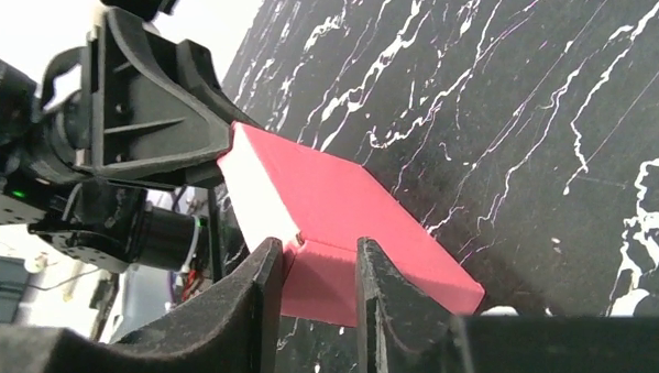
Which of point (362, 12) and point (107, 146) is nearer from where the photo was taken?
point (107, 146)

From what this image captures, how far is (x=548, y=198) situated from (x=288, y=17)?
0.40 metres

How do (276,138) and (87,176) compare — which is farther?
(87,176)

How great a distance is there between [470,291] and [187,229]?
376 millimetres

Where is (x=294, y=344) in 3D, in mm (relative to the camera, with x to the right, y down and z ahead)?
(-21, 97, 290)

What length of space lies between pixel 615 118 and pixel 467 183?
65 millimetres

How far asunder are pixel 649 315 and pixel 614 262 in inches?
0.72

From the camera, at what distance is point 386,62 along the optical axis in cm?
29.7

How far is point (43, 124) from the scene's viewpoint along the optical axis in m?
0.32

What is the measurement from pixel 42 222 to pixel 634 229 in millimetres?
446

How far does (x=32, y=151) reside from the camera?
33.6 cm

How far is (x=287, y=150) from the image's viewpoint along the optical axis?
0.758 feet

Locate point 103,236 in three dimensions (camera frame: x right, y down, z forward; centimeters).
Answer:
(-20.3, 4.5, 43.5)

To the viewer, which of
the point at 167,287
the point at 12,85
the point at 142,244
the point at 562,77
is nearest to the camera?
the point at 562,77

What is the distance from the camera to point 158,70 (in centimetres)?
26.8

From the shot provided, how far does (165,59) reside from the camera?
305mm

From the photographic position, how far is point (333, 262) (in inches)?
5.83

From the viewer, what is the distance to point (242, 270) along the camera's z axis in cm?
11.2

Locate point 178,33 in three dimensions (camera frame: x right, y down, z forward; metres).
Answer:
(-0.205, -0.209, 0.659)

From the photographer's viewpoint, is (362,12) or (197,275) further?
(197,275)

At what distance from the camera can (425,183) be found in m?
0.23

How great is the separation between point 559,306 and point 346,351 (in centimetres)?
12.2

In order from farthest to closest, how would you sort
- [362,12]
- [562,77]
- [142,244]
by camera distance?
[142,244] > [362,12] > [562,77]
